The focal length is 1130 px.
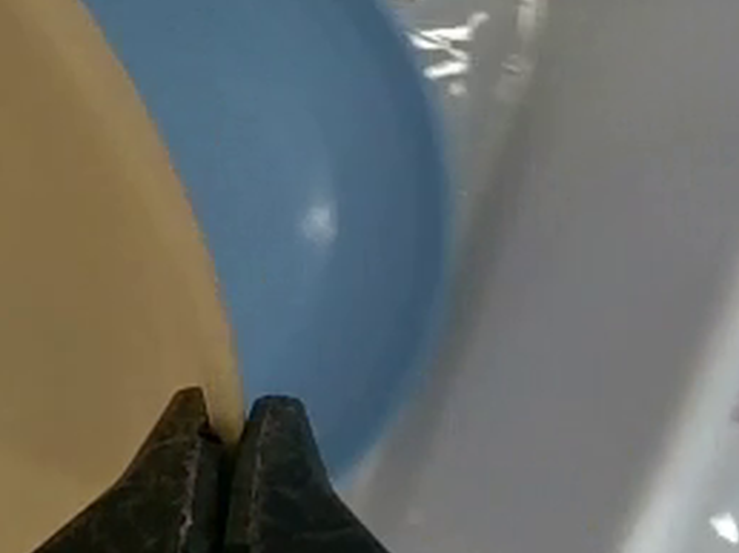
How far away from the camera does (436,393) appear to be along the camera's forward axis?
325 mm

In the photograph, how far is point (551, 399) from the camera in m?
0.247

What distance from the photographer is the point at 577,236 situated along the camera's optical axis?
25.5cm

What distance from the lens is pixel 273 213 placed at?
31.2 centimetres

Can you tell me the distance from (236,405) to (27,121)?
47 millimetres

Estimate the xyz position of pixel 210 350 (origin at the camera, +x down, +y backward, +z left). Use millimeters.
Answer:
(9, -142, 20)

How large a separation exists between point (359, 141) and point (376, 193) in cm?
1.5

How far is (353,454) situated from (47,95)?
0.653 ft

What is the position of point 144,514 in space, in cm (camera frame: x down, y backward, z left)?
(2.1, -9.8, 2.0)

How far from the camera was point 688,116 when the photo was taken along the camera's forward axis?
0.220m

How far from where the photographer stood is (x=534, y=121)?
1.008ft

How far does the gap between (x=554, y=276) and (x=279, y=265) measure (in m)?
0.086

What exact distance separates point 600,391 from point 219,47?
0.144 m

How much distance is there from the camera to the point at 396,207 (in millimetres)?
314

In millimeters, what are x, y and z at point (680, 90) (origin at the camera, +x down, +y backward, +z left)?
(-36, -225, -60)

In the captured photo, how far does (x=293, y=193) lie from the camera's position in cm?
31.2

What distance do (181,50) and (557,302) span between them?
12.4 cm

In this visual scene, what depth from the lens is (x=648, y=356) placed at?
8.40 inches
